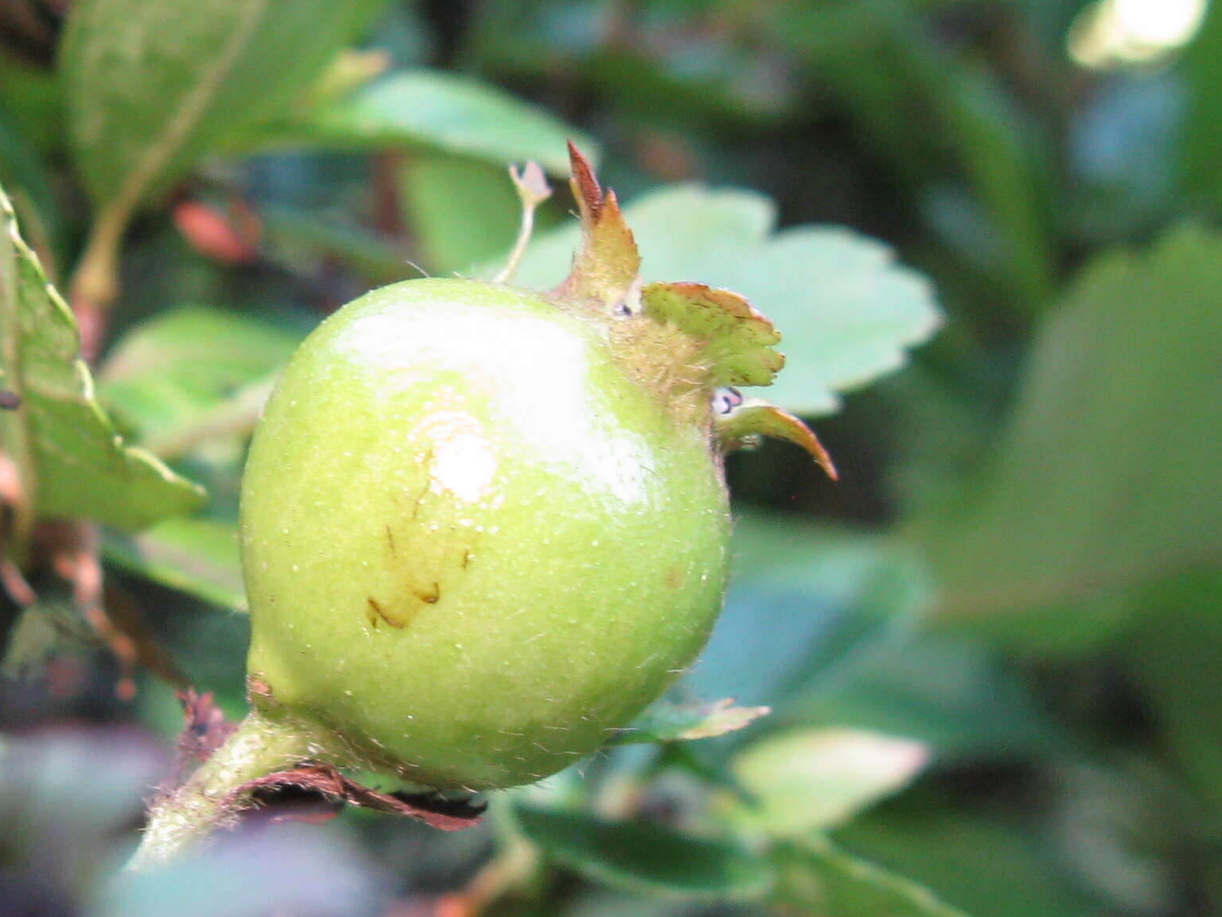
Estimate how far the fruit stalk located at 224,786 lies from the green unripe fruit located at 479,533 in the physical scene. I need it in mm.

10 millimeters.

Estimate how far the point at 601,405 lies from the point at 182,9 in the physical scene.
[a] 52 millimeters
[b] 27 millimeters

b

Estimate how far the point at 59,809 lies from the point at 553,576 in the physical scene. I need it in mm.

16 millimeters.

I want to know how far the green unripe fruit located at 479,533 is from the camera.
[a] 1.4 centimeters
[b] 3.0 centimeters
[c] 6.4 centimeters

c

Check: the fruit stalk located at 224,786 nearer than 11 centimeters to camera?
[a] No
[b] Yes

b

